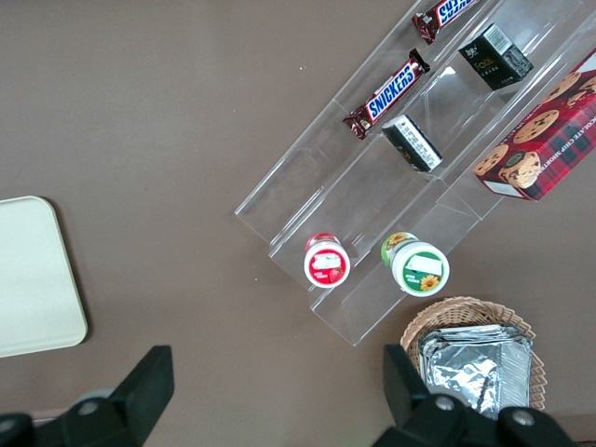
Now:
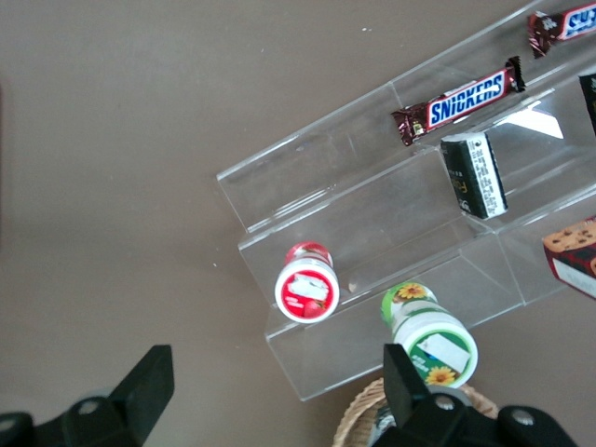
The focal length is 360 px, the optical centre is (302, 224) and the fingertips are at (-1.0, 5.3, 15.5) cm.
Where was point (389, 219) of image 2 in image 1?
[368, 196]
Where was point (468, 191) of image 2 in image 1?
[411, 156]
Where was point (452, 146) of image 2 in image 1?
[388, 130]
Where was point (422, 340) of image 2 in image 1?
[407, 263]
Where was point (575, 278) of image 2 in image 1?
[499, 188]
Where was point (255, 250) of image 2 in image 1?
[282, 253]
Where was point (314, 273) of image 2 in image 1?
[326, 250]
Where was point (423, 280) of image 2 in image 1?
[404, 229]
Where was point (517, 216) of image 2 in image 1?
[451, 161]
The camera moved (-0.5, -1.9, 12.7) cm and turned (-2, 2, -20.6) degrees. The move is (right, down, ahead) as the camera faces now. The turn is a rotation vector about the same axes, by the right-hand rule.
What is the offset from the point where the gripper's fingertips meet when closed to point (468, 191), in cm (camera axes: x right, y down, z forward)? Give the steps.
Same point in image 1: (411, 156)
Lens distortion: small
With the camera's turn undone = (411, 156) rotated by (2, -2, 20.6) degrees = (417, 184)
Parallax in x = 417 - 468 = -51 px
Pixels from centre = 417 - 302 = 115 px
Depth = (focal length × move right - pixels from centre × move ahead) / parallax = (360 × (-0.5) - 115 × 12.7) / (-51) = (-180 - 1460.5) / (-51) = -1640.5 / (-51) = 32.2 cm
Right of the camera ≈ 15.0 cm
Down from the camera ≈ -2.9 cm
Offset = (right, down, depth) - fingertips = (15.0, -2.9, 32.2) - (-1.0, 5.3, 15.5) = (16.0, -8.2, 16.7) cm
Would the fingertips close on that exact spot? no
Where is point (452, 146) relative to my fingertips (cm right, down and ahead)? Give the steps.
Same point in image 1: (388, 130)
Lens distortion: small
With the camera's turn undone = (388, 130) rotated by (2, -2, 20.6) degrees = (405, 152)
Parallax in x = 405 - 452 = -47 px
Pixels from centre = 405 - 302 = 103 px
Depth = (focal length × move right - pixels from centre × move ahead) / parallax = (360 × (-0.5) - 103 × 12.7) / (-47) = (-180 - 1308.1) / (-47) = -1488.1 / (-47) = 31.7 cm
Right of the camera = (x - centre x) × depth / focal length = (452 - 302) × 31.7 / 360 = 13.2 cm
Down from the camera = (y - centre y) × depth / focal length = (146 - 224) × 31.7 / 360 = -6.9 cm
Offset = (right, down, depth) - fingertips = (13.2, -6.9, 31.7) - (-1.0, 5.3, 15.5) = (14.2, -12.2, 16.2) cm
Would the fingertips close on that exact spot? no
